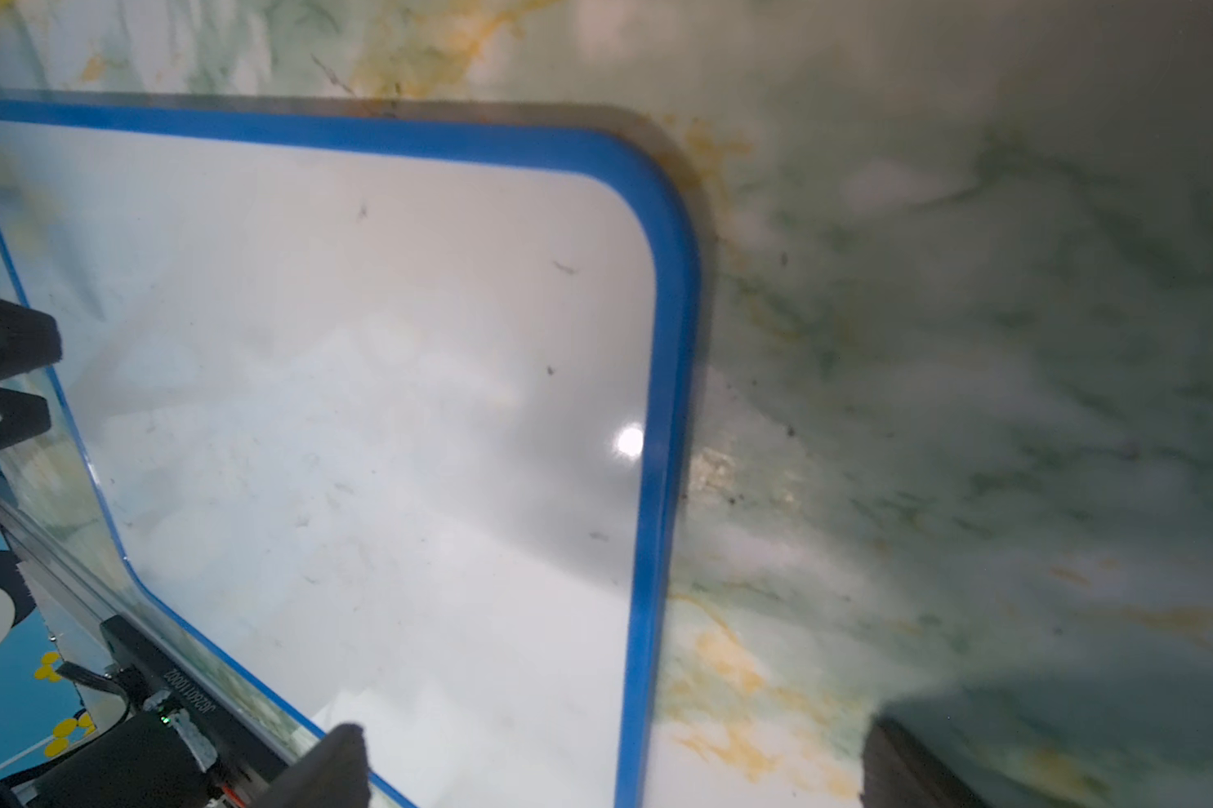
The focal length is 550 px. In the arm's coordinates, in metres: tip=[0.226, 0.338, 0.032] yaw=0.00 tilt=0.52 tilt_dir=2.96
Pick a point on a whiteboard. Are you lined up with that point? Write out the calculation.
Whiteboard: at (377, 318)
Going straight down, the gripper lands at: (654, 662)
Offset right in the image ≈ -0.069 m
Offset up in the image ≈ 0.062 m
Image right, in the arm's axes = (cos(yaw), sin(yaw)) = (cos(0.00), sin(0.00)) = (1.000, 0.000)
Image up, in the arm's axes = (-sin(yaw), cos(yaw)) = (0.000, 1.000)
Move = offset right × image right + offset up × image up = -0.069 × (1.000, 0.000) + 0.062 × (0.000, 1.000) = (-0.069, 0.062) m
Goal = tip + move = (0.226, 0.338) + (-0.069, 0.062) = (0.157, 0.400) m
Length of the move = √((-0.069)² + 0.062²) = 0.093 m
Lined up (within 0.02 m)? 0.093 ≥ 0.02, so no
